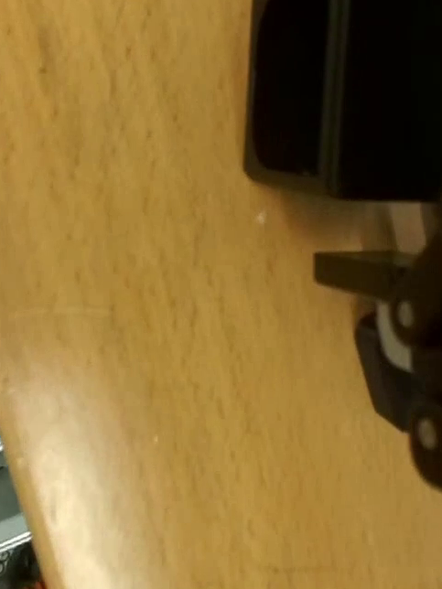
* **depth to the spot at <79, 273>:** 14.9 centimeters
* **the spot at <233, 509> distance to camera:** 17.6 centimeters
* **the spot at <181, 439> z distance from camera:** 16.7 centimeters
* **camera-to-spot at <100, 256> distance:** 15.0 centimeters
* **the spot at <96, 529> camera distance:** 16.5 centimeters
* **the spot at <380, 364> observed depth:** 17.0 centimeters
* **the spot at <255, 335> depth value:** 16.7 centimeters
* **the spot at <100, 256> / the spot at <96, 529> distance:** 6.4 centimeters
